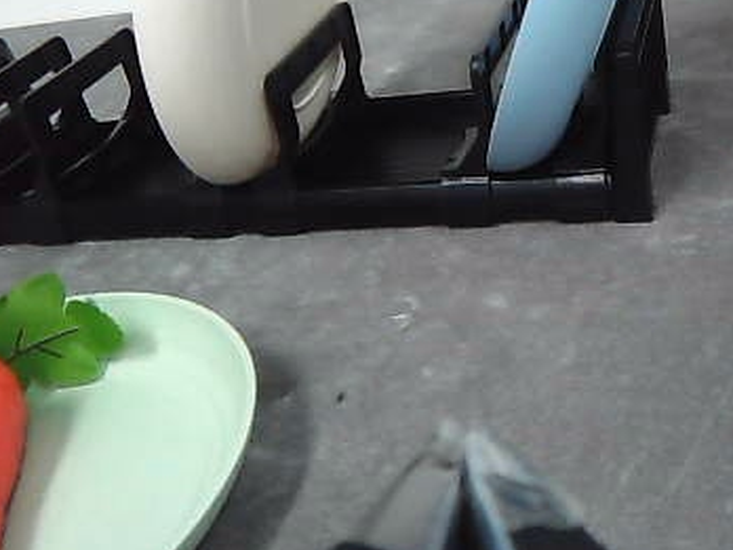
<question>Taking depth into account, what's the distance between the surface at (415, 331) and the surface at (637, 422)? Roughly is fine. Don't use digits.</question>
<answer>One hundred three millimetres.</answer>
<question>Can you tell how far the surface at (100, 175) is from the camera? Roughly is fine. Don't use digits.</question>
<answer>Five hundred thirty-nine millimetres.</answer>
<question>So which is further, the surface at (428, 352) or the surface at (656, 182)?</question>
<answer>The surface at (656, 182).</answer>
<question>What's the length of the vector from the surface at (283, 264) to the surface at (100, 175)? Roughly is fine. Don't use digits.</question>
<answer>One hundred fifty-three millimetres.</answer>
